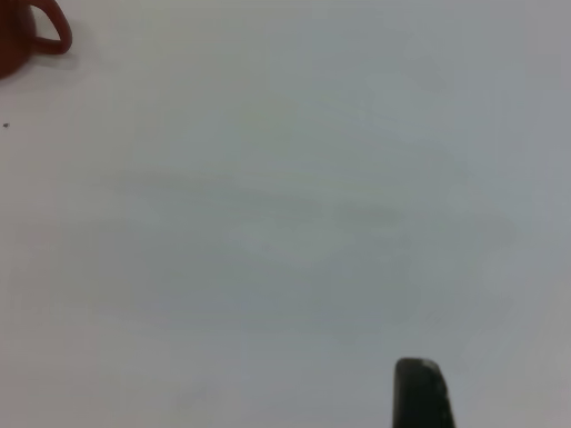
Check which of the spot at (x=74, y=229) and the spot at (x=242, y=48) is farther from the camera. The spot at (x=242, y=48)
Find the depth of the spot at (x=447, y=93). Roughly 22.4 in
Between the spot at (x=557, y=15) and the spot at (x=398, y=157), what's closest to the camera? The spot at (x=398, y=157)
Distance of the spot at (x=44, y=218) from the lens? Roughly 19.0 in
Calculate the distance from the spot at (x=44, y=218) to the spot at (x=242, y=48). Roughly 8.6 in
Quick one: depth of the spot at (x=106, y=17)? Roughly 23.0 in
